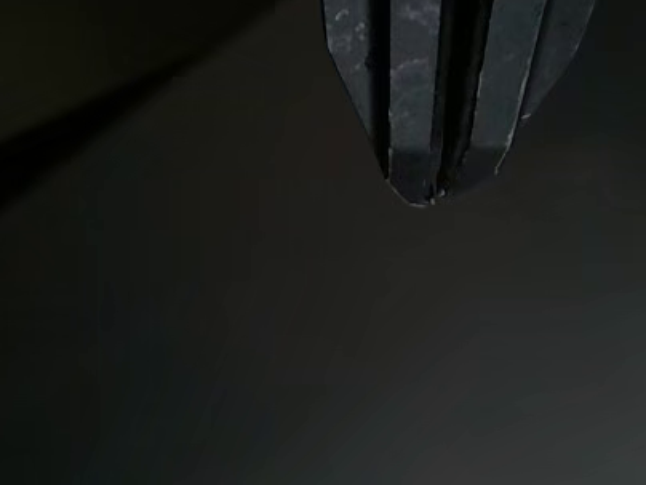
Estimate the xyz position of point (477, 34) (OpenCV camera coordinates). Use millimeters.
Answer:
(18, -24, 74)

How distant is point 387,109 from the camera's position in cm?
8.4

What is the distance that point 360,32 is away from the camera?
0.076 meters

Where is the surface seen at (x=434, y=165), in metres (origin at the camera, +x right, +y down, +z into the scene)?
(0.016, -0.011, 0.092)

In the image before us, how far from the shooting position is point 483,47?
74mm

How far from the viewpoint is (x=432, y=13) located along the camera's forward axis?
2.80 inches

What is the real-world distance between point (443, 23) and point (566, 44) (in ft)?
0.051

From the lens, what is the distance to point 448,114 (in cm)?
8.6

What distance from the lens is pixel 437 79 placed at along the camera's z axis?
0.077 metres

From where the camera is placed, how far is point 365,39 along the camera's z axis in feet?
0.250

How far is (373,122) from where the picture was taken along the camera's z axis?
0.281 feet

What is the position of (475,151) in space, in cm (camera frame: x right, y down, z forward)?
(2.1, -1.2, 8.7)

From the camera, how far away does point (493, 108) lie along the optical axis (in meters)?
0.081
